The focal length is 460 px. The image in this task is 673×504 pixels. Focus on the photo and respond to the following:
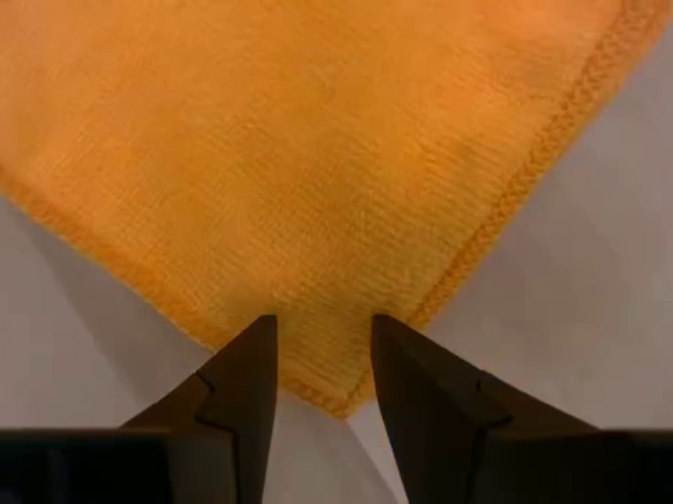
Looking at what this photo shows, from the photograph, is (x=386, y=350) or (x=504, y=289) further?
(x=504, y=289)

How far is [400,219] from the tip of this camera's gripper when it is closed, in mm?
32

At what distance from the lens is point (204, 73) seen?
11.0cm

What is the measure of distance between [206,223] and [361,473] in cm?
7.9

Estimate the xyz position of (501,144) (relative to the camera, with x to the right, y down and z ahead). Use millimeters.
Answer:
(39, -25, 112)

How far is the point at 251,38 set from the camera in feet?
0.360

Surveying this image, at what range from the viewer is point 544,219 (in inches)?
4.73

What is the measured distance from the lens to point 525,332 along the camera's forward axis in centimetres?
12.3

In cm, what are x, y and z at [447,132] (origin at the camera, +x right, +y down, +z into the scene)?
(2.6, -2.8, 11.2)

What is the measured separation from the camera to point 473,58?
111 mm

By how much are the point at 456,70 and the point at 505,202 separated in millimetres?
33

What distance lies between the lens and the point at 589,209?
12.0 centimetres

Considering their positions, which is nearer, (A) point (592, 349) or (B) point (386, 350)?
(B) point (386, 350)

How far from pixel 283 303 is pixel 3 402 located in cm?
8.5

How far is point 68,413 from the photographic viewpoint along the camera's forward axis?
119mm

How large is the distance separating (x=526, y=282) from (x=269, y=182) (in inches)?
2.75

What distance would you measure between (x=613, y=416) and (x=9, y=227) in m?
0.167

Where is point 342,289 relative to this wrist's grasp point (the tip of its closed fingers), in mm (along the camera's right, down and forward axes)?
(2, -10, 4)

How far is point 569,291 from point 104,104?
128 millimetres

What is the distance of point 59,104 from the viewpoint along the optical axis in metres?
0.109

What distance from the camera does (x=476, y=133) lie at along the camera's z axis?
112 millimetres

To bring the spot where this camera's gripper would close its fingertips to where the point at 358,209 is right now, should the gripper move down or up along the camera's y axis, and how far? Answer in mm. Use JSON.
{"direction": "up", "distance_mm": 29}

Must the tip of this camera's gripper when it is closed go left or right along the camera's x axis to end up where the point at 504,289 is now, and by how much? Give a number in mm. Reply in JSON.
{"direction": "right", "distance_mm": 43}

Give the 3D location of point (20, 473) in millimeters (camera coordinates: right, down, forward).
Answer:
(-25, 17, 33)
